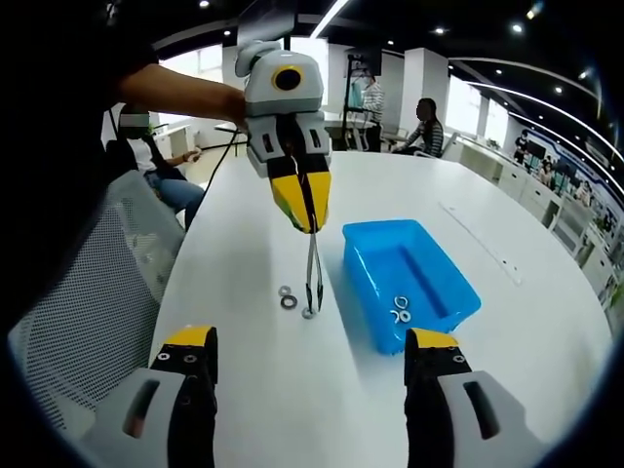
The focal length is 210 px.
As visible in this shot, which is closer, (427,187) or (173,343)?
(173,343)

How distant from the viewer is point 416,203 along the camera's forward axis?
450 millimetres

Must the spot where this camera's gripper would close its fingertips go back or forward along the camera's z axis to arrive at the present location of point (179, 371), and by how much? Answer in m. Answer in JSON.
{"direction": "back", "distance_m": 0.068}

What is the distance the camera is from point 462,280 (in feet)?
0.629

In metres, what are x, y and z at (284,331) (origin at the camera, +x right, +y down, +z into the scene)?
(-0.031, 0.099, 0.202)

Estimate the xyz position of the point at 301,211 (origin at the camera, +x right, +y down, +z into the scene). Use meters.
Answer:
(-0.009, -0.021, 0.155)

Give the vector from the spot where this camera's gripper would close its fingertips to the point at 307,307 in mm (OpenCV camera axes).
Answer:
(-11, 18, 102)

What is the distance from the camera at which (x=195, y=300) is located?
8.73 inches

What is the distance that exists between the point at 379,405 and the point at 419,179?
2.064 feet

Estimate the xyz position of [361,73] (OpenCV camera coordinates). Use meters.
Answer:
(0.441, -1.515, 1.409)

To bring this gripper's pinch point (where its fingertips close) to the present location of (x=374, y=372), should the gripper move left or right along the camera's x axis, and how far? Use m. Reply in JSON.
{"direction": "right", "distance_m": 0.056}

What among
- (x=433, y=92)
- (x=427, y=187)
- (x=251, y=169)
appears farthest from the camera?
(x=433, y=92)

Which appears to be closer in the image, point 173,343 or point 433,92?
point 173,343

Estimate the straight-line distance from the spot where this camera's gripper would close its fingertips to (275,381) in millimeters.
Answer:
89

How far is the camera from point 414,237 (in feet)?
0.934

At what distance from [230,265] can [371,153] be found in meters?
0.749

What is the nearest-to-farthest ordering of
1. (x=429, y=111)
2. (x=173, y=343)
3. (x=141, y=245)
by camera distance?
(x=173, y=343) → (x=141, y=245) → (x=429, y=111)

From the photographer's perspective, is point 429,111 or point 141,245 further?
point 429,111

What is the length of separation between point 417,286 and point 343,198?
10.26 inches

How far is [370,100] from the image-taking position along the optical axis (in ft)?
5.252

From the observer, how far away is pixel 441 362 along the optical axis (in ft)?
0.214

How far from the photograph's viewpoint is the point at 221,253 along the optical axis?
29.3 cm

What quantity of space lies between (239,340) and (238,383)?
0.049 metres

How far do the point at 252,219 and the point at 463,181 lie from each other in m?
0.787

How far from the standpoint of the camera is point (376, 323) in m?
0.189

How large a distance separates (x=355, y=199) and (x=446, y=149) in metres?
2.010

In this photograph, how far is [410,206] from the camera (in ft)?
1.423
